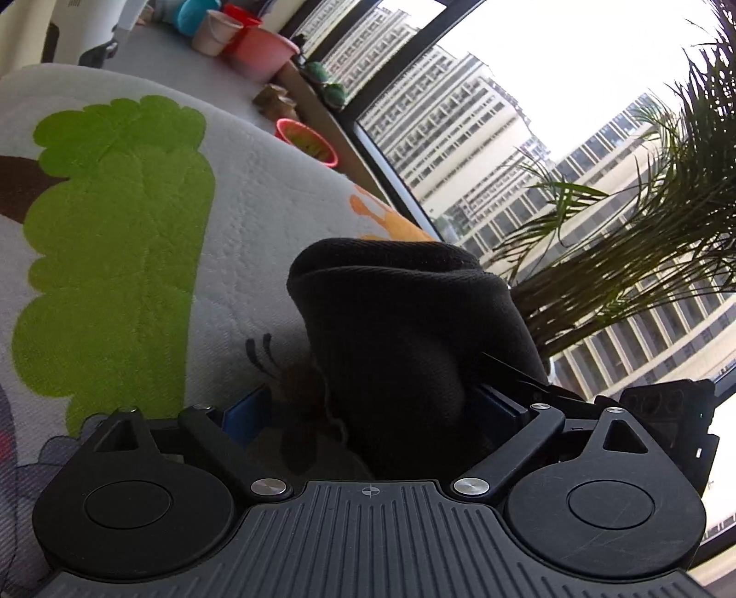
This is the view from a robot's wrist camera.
How much farther from the viewer is point (323, 42) than the cartoon-printed white mat at (258, 193)?
a. 2945 millimetres b. 1491 millimetres c. 755 millimetres
b.
For this image, determine the depth of the potted palm at (644, 239).
a. 241 millimetres b. 589 millimetres c. 922 millimetres d. 377 millimetres
b.
Need the farther of point (457, 85) and point (528, 462) from the camera.
a. point (457, 85) b. point (528, 462)
a.
What's the as-the-crow-flies distance from the cartoon-printed white mat at (258, 193) to the potted palm at (644, 239)?
a. 1679 millimetres b. 378 millimetres c. 796 millimetres d. 179 millimetres
c.
what is distance of point (570, 196) to the camera
a. 759 millimetres b. 433 millimetres c. 1332 millimetres
a.
What is the direct line distance between point (570, 196) and point (594, 376)?
a. 592 millimetres b. 835 millimetres
b.
If I'm looking through this camera, how far away is point (594, 376)?
a. 685 millimetres b. 395 millimetres c. 1190 millimetres d. 2067 millimetres
c.
between point (566, 428) and point (426, 459) which is further from camera
a. point (426, 459) b. point (566, 428)
a.
